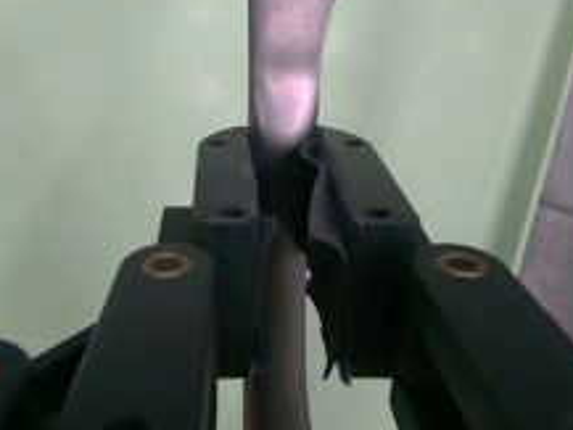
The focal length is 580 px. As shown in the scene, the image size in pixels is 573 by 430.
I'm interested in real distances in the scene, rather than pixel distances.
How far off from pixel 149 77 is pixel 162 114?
1.3cm

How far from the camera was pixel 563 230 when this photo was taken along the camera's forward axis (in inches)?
10.25

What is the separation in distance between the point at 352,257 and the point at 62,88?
13.1cm

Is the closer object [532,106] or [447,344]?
[447,344]

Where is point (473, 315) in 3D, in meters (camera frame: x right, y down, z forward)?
(0.022, 0.012, 0.069)

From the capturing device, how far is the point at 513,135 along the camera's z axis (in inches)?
8.94

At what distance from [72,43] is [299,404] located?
135 mm

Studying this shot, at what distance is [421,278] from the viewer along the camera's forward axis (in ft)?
0.249

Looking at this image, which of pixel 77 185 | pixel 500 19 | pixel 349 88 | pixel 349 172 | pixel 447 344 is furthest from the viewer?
pixel 500 19

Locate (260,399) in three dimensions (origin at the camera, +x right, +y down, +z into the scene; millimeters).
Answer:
(-5, 34, 106)

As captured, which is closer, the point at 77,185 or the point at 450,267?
the point at 450,267

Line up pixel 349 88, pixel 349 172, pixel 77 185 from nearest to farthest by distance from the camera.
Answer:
pixel 349 172
pixel 77 185
pixel 349 88

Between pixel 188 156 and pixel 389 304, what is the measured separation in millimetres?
115

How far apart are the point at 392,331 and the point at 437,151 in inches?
5.57

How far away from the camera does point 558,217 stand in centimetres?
26.3

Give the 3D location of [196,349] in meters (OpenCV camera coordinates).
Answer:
(-0.010, 0.015, 0.063)

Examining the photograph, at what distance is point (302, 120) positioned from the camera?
10.4cm

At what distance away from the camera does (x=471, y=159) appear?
22.0cm

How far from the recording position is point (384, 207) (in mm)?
86

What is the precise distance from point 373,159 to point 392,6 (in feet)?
0.463

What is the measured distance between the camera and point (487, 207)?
0.716ft

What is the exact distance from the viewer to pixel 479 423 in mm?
61

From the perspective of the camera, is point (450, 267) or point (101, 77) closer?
point (450, 267)
